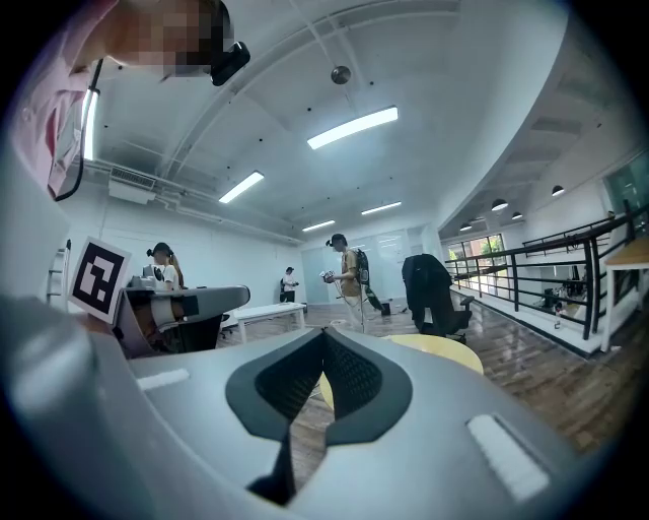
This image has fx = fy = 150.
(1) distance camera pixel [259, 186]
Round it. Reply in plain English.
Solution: Roughly 3.4 m.
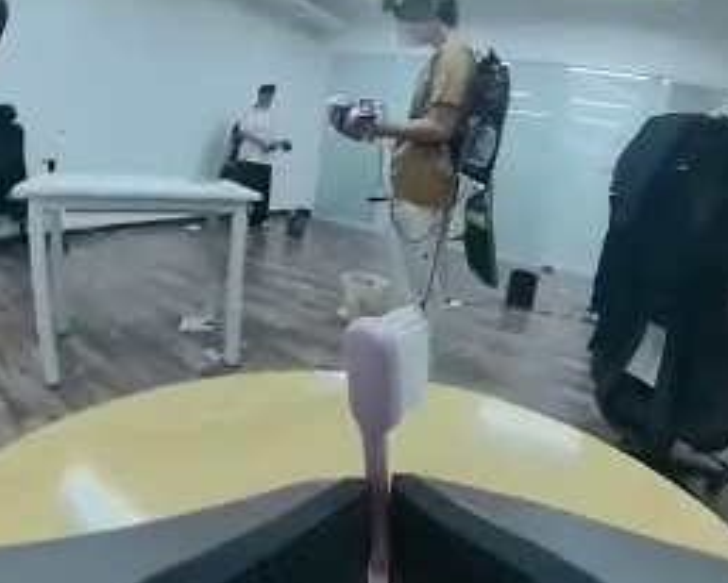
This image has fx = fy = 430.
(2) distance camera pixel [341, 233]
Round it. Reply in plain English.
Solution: Roughly 4.6 m.
